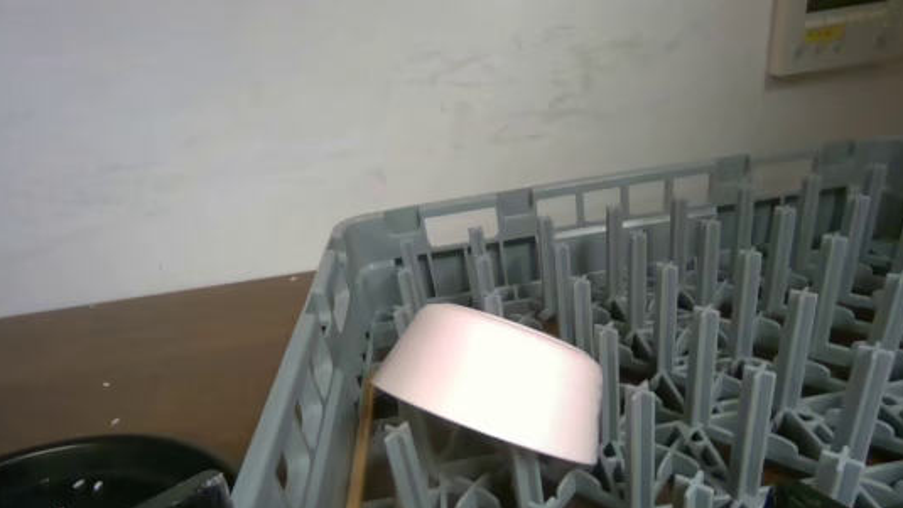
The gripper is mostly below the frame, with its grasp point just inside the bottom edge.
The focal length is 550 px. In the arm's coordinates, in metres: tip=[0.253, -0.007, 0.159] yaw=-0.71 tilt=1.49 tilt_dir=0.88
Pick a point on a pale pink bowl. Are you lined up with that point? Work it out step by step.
Pale pink bowl: at (485, 372)
Where the gripper would land if it went straight down: below the image
Gap right in the image: about -0.013 m
Gap up in the image: about 0.125 m
Image right, in the arm's axes = (cos(yaw), sin(yaw)) = (cos(-0.71), sin(-0.71)) = (0.758, -0.652)
Image up, in the arm's axes = (-sin(yaw), cos(yaw)) = (0.652, 0.758)
Move = gap right * image right + gap up * image up = -0.013 * (0.758, -0.652) + 0.125 * (0.652, 0.758) = (0.072, 0.103) m
Goal = tip + move = (0.253, -0.007) + (0.072, 0.103) = (0.325, 0.096) m
Distance to move = sqrt(0.072^2 + 0.103^2) = 0.126 m
Lined up (within 0.02 m)? 0.126 >= 0.02, so no
